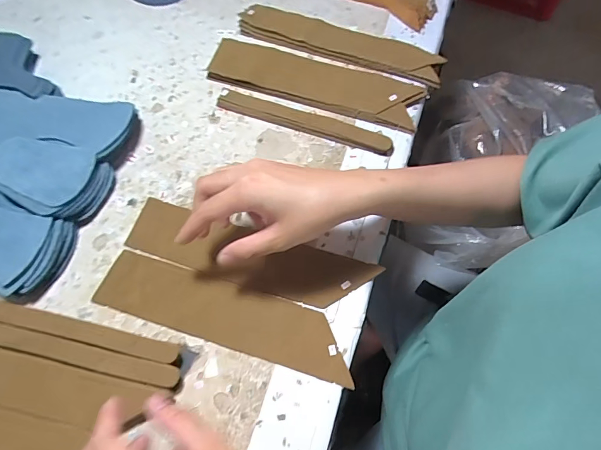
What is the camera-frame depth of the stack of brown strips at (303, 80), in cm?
43.9
